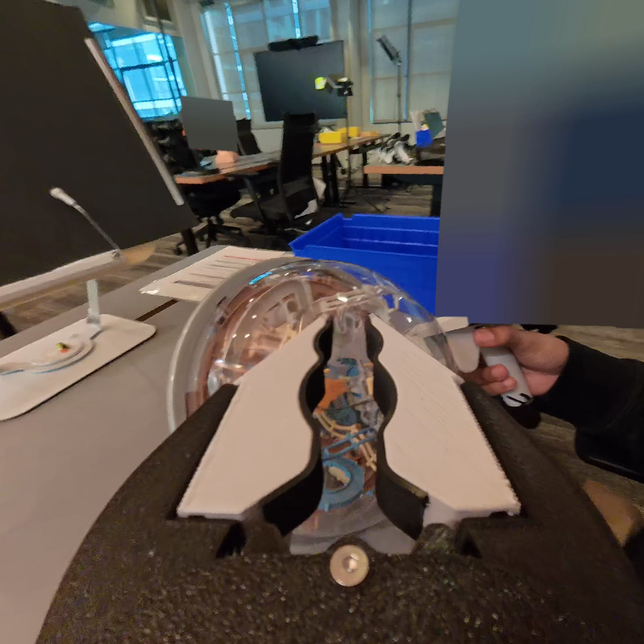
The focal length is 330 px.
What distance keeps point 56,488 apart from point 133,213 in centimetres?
35.2

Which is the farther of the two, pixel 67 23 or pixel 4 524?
pixel 67 23

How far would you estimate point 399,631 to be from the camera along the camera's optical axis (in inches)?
1.60

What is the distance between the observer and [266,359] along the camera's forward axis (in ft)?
0.35

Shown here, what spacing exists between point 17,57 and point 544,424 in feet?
5.07

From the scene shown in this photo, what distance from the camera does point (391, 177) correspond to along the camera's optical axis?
1.83 m

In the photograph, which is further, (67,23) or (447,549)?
(67,23)

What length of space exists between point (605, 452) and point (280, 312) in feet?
1.42

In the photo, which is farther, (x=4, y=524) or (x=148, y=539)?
(x=4, y=524)

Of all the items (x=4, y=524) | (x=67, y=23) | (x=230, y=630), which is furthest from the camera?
(x=67, y=23)

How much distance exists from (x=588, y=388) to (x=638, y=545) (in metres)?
0.15

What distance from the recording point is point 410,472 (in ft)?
0.22

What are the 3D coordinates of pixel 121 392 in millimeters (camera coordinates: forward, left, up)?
(449, 254, -92)

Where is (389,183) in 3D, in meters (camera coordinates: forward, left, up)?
(1.964, -0.400, 0.784)

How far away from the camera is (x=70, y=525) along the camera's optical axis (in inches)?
11.62

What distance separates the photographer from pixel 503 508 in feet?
0.19

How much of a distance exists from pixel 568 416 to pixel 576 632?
0.41 metres

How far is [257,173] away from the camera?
259.5cm

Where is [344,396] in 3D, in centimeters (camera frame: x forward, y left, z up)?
(18.0, -1.3, -4.1)

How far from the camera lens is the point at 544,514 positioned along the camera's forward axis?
5.6 cm

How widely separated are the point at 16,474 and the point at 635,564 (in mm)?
574

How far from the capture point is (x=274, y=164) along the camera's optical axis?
2.76m

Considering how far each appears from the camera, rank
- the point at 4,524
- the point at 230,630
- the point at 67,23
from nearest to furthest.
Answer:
the point at 230,630
the point at 4,524
the point at 67,23
